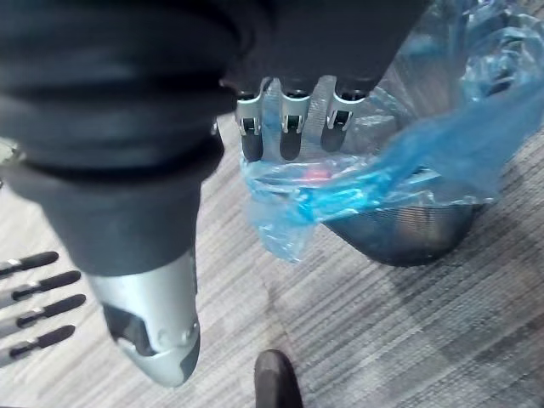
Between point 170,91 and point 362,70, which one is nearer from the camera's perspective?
point 170,91

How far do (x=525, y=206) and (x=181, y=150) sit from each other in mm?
475

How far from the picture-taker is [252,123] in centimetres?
19.4

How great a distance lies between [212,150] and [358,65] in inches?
2.45

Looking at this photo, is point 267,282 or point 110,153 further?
point 267,282

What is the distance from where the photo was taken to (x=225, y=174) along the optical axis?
2.578 ft

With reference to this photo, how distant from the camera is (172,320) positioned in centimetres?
12.1

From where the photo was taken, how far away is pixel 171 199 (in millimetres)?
67

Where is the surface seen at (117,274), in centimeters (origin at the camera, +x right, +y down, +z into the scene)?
(-4.4, 1.8, 7.7)

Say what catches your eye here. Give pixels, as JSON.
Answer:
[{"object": "blue bag", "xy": [339, 182]}]

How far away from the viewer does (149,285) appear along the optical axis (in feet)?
0.299

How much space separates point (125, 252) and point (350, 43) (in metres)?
0.100

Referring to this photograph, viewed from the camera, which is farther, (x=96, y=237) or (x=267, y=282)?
(x=267, y=282)

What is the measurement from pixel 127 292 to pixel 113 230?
0.078 feet

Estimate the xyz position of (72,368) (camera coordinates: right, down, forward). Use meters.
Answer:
(-0.576, 0.467, 0.761)

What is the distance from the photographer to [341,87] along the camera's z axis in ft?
0.461

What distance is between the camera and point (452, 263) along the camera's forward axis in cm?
37.1

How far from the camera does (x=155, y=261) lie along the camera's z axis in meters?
0.088
